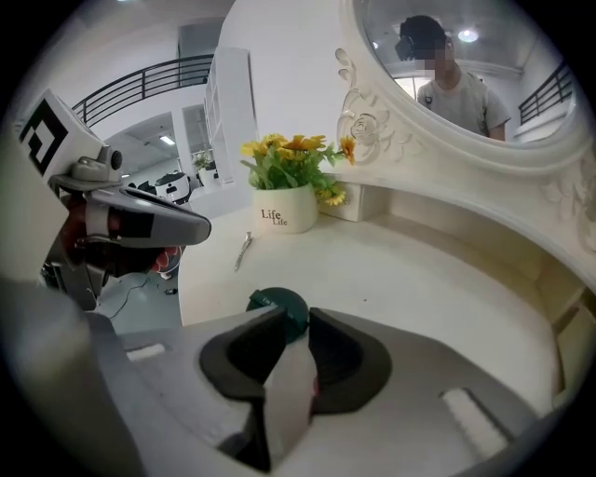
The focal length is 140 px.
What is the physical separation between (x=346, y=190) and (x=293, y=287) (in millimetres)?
191

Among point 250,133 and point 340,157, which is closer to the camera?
point 340,157

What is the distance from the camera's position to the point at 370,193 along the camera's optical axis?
0.241 metres

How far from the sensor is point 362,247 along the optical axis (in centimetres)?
19.4

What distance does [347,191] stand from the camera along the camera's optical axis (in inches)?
9.41

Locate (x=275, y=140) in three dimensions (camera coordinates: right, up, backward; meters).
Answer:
(-0.036, 0.151, -0.188)

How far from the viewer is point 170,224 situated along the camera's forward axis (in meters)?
0.086

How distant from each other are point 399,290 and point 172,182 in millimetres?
2619

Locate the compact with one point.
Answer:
(282, 304)

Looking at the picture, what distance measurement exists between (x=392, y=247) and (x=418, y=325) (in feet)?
0.396

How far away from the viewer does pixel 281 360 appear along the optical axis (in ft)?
0.278

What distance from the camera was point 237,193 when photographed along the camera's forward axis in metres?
1.039

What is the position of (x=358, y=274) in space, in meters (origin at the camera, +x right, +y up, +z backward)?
(0.068, -0.041, -0.152)

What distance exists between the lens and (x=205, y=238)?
12.1cm

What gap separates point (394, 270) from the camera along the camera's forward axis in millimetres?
148

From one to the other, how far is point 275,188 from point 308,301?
17.5 centimetres

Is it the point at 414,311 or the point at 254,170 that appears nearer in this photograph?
the point at 414,311

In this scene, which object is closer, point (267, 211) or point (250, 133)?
point (267, 211)
